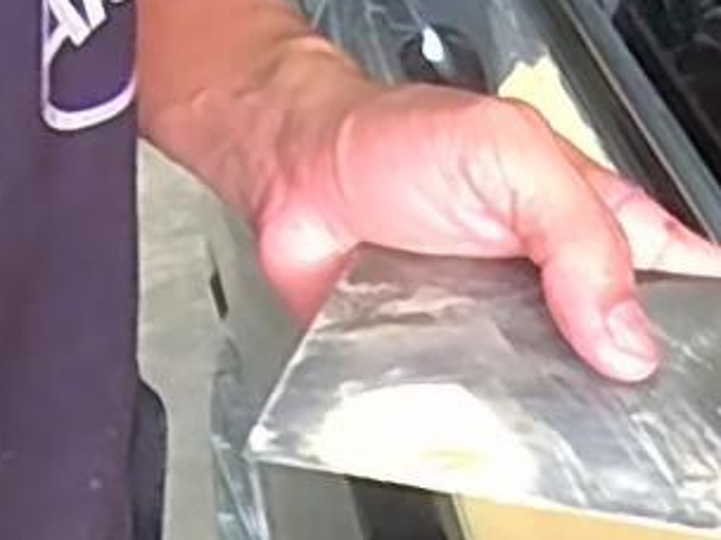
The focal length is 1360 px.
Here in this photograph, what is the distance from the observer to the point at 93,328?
1.301 ft

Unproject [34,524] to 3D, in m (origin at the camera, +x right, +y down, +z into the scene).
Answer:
(-0.099, 0.077, 0.407)

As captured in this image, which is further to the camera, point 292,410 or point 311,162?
point 311,162

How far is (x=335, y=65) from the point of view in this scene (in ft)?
1.262

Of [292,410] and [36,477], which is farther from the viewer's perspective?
[36,477]

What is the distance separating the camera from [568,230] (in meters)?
0.326

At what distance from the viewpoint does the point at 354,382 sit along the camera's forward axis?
1.078 feet

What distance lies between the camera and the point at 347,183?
1.158ft

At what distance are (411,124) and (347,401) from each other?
2.83 inches

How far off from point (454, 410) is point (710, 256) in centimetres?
8.5

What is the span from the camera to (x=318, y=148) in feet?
1.192

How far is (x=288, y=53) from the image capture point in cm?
39.9

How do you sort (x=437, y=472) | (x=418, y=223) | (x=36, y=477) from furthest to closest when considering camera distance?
(x=36, y=477) > (x=418, y=223) > (x=437, y=472)

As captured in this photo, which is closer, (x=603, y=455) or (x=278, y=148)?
(x=603, y=455)

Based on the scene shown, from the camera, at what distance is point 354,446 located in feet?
1.026

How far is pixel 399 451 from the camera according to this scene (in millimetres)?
311

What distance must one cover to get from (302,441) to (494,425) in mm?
45

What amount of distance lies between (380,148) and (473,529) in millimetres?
248

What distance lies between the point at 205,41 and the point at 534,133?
13.1 centimetres

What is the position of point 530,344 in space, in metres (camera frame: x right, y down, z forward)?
(0.042, 0.018, 0.339)

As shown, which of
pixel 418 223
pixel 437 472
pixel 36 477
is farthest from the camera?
pixel 36 477

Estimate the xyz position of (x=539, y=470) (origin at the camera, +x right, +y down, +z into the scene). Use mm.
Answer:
(40, 45, 307)
